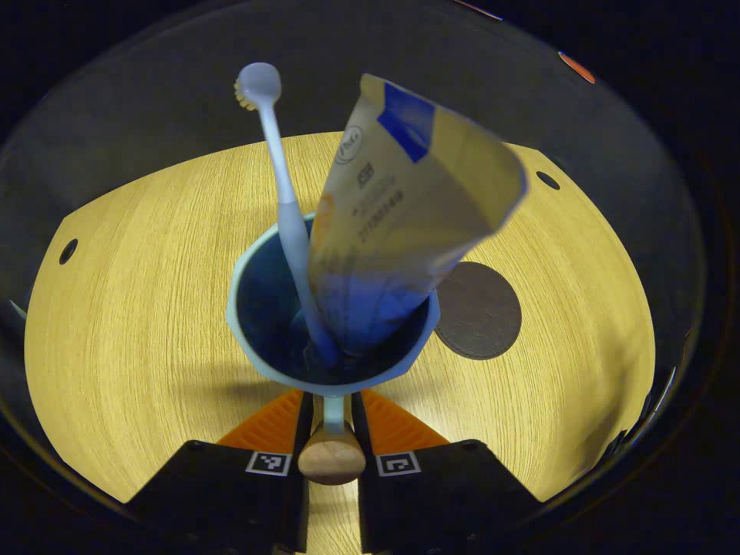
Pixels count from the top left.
1. Along the viewing direction, how far away is the point at (482, 433)?
15.0 cm.
2. Along the viewing direction, how far away is the point at (185, 240)?
20.1 cm.
3. Along the viewing direction, how far away is the point at (218, 295)?
18.2 cm.
4. Along the viewing direction, how far away is the point at (244, 149)?
29.2 cm.
